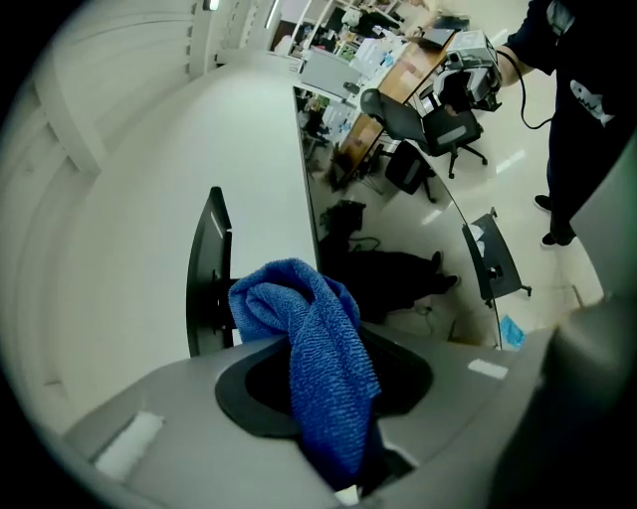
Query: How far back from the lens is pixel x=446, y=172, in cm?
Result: 126.4 cm
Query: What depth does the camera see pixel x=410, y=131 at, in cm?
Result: 90.9 cm
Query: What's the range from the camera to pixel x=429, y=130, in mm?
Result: 953 mm
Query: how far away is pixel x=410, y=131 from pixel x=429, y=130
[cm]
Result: 29.0 cm
